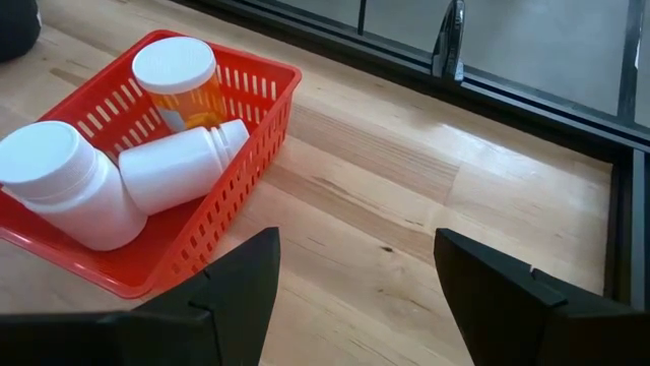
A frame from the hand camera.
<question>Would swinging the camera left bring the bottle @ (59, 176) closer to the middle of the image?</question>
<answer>yes</answer>
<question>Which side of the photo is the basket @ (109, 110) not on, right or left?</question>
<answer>right</answer>
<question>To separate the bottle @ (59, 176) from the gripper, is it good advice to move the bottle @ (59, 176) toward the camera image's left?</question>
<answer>yes</answer>
